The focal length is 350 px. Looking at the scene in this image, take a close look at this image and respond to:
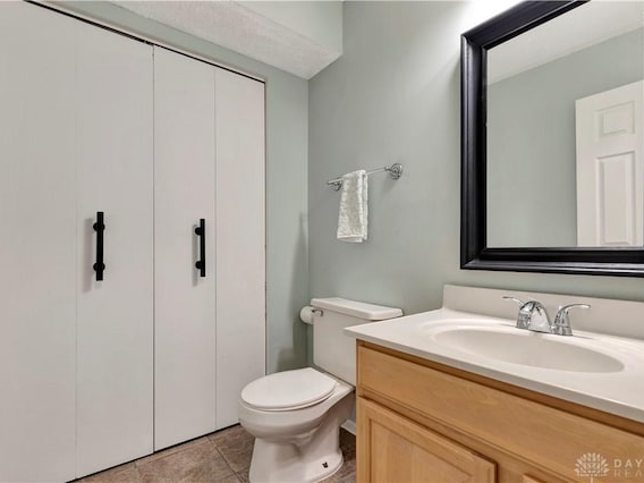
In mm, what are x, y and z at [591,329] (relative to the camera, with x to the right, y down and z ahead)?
(796, 259, 999)

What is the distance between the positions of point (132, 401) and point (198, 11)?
1.83 m

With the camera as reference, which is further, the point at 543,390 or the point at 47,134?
the point at 47,134

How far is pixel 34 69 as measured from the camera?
1470 millimetres

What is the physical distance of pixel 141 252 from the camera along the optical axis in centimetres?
170

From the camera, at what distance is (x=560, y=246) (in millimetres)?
1101

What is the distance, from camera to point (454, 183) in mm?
1409

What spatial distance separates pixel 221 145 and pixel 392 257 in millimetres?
1102

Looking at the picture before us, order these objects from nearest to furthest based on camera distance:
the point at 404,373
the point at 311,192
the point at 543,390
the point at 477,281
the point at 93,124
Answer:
the point at 543,390 → the point at 404,373 → the point at 477,281 → the point at 93,124 → the point at 311,192

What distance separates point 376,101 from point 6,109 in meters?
1.55

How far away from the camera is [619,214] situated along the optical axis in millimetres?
980

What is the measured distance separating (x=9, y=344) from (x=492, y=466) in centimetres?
173

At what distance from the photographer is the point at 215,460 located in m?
1.67

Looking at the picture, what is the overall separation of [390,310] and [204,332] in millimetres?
989

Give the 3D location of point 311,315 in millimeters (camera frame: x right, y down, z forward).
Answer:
(-58, 423, 2004)

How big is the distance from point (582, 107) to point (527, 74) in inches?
9.4

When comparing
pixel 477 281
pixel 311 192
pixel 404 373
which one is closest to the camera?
pixel 404 373

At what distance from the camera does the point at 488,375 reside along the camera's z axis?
2.47 feet

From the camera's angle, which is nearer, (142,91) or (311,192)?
(142,91)

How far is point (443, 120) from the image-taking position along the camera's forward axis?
1.44 metres

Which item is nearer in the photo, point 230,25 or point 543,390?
point 543,390

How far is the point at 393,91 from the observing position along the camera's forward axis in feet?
5.48

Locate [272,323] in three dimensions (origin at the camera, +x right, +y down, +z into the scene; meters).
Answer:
(-0.29, 0.49, 2.12)
